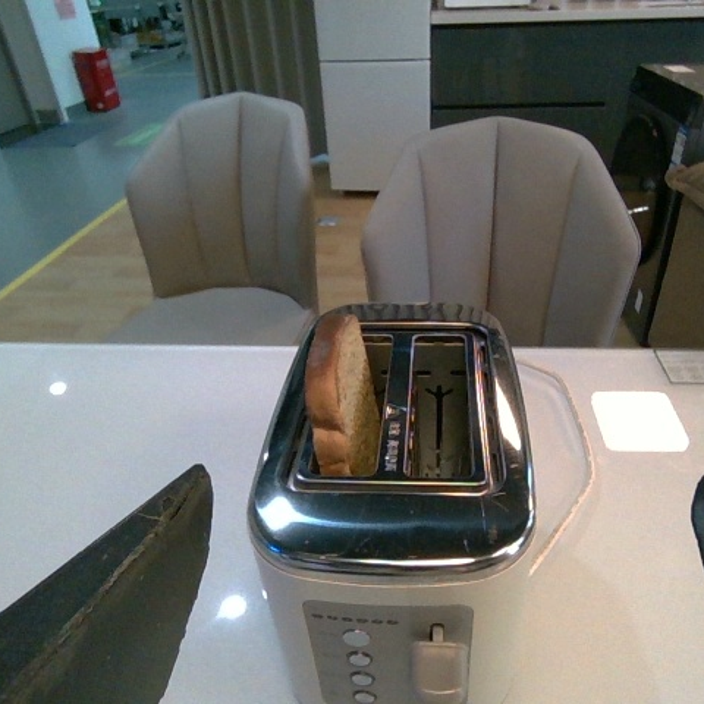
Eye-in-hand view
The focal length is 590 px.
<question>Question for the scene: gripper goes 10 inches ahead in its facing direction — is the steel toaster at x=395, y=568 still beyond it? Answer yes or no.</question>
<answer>no</answer>
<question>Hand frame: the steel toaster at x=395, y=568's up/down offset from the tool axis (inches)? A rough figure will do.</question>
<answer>down by 6</answer>
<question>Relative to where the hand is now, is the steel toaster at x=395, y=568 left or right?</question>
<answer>left</answer>
